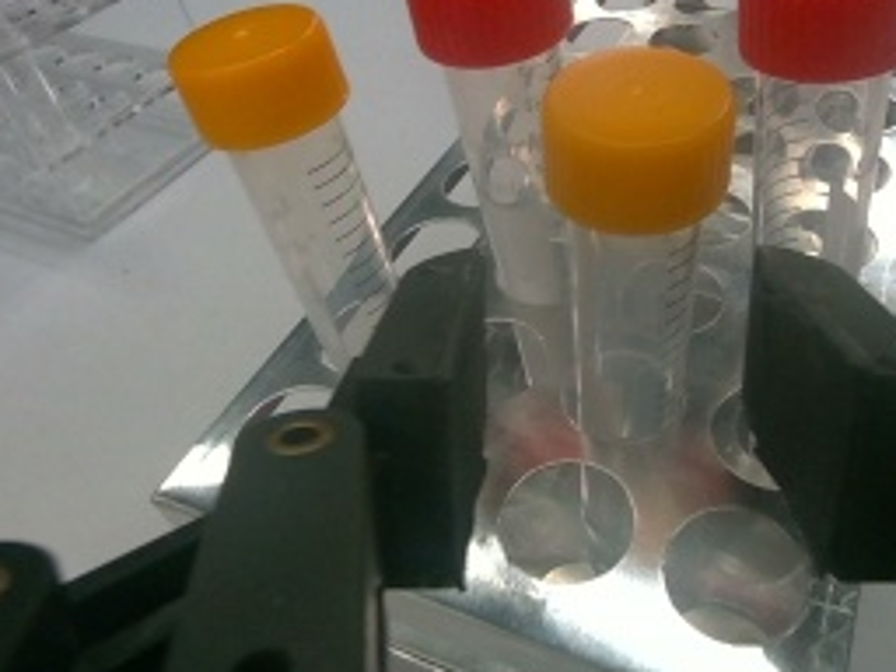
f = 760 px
To find the orange cap @ (250,64) in the image after spotting the orange-capped tube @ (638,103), should I look left or right?
left
Supposing the image were spun a quarter turn four times, would the orange cap @ (250,64) lie to the left or right of the orange-capped tube?
left
